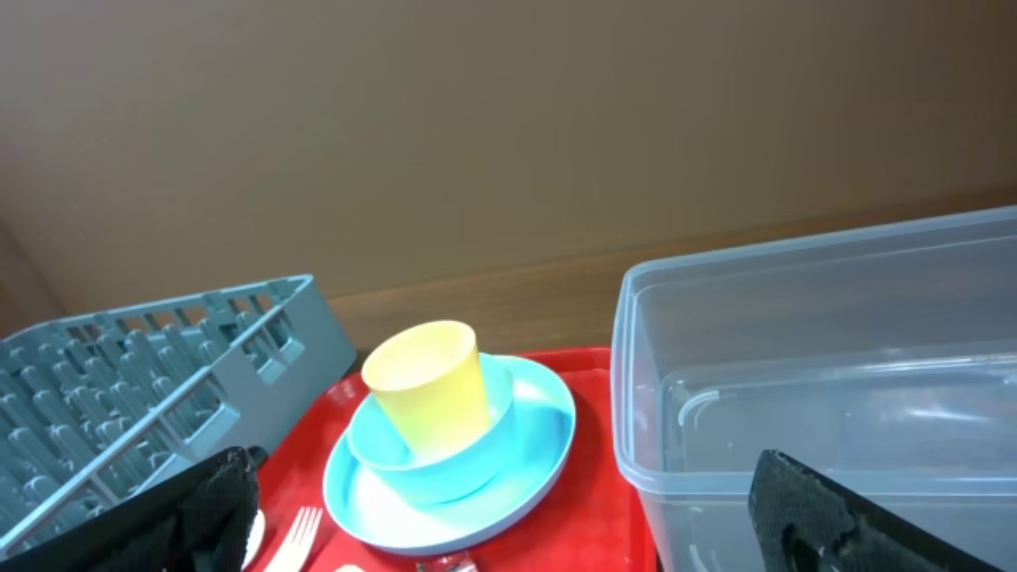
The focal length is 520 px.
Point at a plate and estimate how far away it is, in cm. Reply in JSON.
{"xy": [415, 531], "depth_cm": 31.5}
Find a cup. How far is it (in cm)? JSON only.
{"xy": [418, 398], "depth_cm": 30.8}
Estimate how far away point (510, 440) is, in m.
0.33
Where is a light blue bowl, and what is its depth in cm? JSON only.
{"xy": [425, 482], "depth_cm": 30.8}
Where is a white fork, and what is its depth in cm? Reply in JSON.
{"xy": [294, 547], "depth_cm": 33.4}
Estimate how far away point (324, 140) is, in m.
0.63
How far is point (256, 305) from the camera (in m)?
0.54
